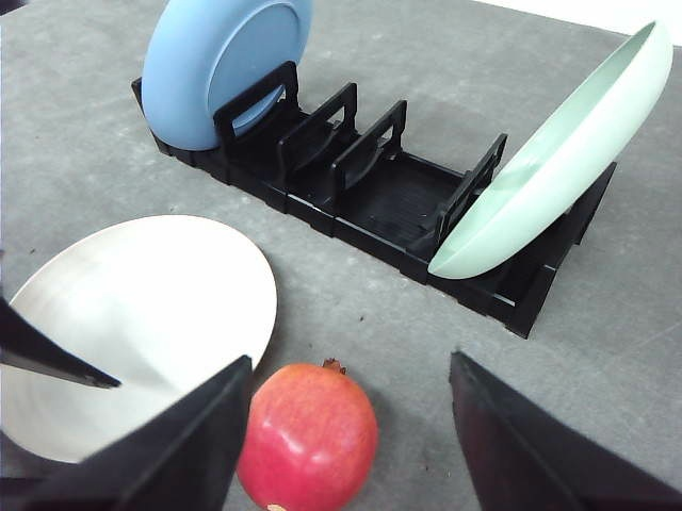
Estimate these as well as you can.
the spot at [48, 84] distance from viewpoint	60 cm
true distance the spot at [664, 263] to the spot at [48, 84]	69 cm
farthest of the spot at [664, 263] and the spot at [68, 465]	the spot at [664, 263]
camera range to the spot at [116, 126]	53 cm
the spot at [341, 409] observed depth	25 cm
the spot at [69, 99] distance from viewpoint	57 cm
